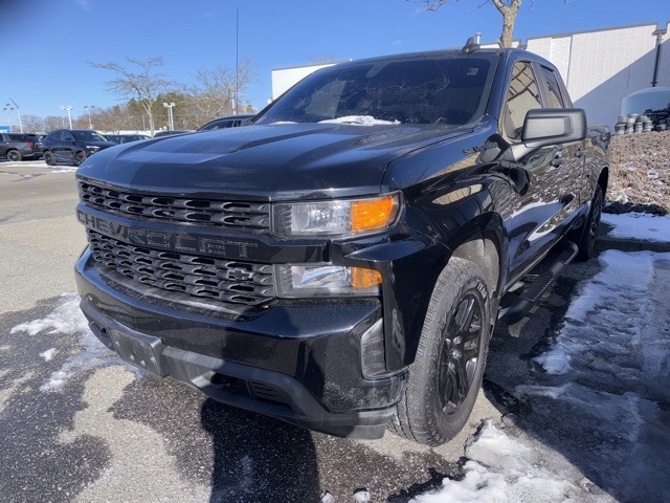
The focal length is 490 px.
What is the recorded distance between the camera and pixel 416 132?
7.80ft

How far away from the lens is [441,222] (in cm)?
195

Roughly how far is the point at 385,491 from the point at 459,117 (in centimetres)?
190

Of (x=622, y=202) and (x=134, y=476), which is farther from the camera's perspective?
(x=622, y=202)

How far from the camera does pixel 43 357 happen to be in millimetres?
3168

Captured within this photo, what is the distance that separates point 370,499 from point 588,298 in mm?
3046

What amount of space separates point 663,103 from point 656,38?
29.3ft

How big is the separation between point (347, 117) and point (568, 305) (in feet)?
8.25

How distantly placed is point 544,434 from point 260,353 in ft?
4.94

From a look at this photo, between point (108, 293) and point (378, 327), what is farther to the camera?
point (108, 293)

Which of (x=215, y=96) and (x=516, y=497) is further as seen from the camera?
(x=215, y=96)

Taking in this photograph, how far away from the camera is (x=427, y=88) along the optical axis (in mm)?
2992

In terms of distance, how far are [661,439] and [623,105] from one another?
91.3 ft

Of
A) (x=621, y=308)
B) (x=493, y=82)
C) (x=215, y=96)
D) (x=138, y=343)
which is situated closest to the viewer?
(x=138, y=343)

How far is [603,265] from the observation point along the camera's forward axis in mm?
5148

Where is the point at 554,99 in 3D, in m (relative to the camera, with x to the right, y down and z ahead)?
(1.75, -1.21, 3.92)

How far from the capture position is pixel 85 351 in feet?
10.7

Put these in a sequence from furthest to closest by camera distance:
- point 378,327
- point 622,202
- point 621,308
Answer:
point 622,202
point 621,308
point 378,327

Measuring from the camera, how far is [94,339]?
3.42 m

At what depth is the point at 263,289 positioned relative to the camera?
180 cm

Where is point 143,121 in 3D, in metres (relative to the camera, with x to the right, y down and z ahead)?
(-19.74, -13.46, 50.81)

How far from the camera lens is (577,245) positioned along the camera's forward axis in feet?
16.1

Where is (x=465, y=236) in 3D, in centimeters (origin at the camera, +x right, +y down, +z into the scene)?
(56, -7, 212)
